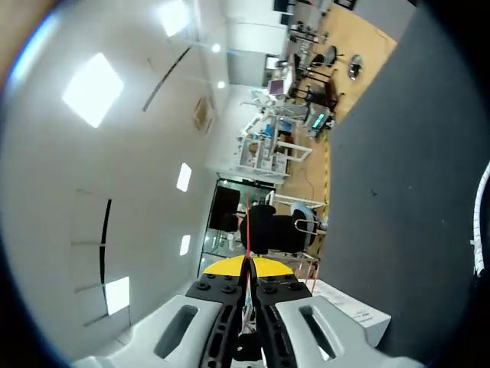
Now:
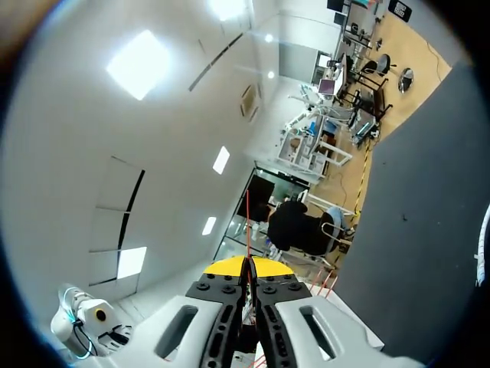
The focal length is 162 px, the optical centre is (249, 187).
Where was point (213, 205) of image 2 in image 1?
[185, 224]
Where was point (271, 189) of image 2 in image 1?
[238, 197]
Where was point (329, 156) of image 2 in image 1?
[289, 154]
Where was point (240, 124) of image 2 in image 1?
[197, 138]
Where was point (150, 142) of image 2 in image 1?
[111, 170]
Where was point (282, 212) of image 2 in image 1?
[253, 217]
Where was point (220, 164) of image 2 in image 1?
[184, 181]
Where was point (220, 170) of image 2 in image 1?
[184, 187]
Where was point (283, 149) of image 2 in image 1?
[243, 156]
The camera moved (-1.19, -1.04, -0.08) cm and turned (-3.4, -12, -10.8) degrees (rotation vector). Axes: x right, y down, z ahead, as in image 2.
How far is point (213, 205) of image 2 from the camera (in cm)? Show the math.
In image 1: (185, 224)
Lens distortion: small
Corrected for the turn = (185, 224) rotated by (3.4, 12, 10.8) degrees = (218, 203)
Disparity in x = 218 - 213 = 5 px, too small to triangulate
Depth by eye ~ 452.8 cm
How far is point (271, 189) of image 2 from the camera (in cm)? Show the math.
In image 1: (238, 197)
Lens distortion: small
Corrected for the turn = (238, 197) rotated by (3.4, 12, 10.8) degrees = (271, 188)
Disparity in y = 188 - 189 = -1 px, too small to triangulate
Depth by eye ~ 226.7 cm
